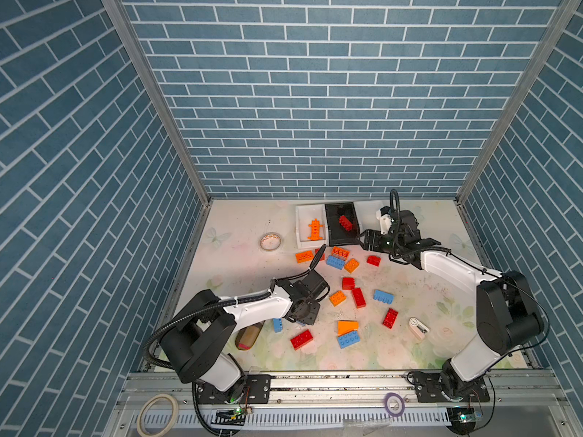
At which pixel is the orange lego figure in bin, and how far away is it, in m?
(315, 225), 1.117 m
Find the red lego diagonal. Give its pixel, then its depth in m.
(344, 223), 1.117 m
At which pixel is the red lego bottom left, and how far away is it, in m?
(299, 340), 0.834 m
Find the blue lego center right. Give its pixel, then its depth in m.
(382, 296), 0.910 m
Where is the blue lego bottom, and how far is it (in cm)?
(347, 339), 82.8 cm
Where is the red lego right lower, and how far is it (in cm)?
(389, 320), 86.6 cm
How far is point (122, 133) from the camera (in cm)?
75.8
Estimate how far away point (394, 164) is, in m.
1.127
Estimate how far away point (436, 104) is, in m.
0.932
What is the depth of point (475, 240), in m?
1.157
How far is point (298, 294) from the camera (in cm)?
65.2
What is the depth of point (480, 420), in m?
0.703
